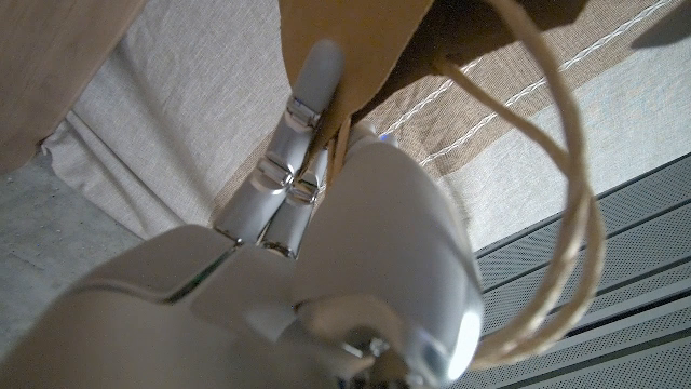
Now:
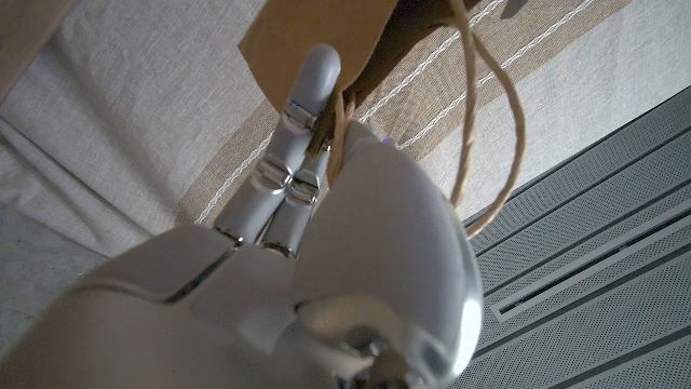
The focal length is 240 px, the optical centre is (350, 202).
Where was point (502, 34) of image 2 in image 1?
[562, 35]
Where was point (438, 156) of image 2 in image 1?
[477, 167]
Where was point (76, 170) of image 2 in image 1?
[130, 162]
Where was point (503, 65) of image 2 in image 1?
[560, 69]
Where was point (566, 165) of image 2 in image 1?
[631, 186]
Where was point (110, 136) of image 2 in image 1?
[160, 133]
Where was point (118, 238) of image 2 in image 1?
[160, 227]
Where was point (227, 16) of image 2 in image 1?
[268, 21]
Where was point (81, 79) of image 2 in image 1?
[139, 81]
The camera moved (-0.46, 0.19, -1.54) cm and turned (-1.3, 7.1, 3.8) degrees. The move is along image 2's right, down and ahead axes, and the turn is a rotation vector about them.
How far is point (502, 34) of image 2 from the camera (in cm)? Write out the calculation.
In image 1: (562, 35)
Lens distortion: small, but non-square pixels can throw off triangulation
Depth ≈ 46.2 cm
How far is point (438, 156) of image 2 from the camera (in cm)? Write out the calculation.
In image 1: (477, 167)
Lens distortion: small
Without the rotation = (477, 167) rotated by (1.3, -7.1, -3.8) degrees = (439, 156)
Parallax in x = 439 − 438 = 1 px, too small to triangulate
Depth ≈ 57.9 cm
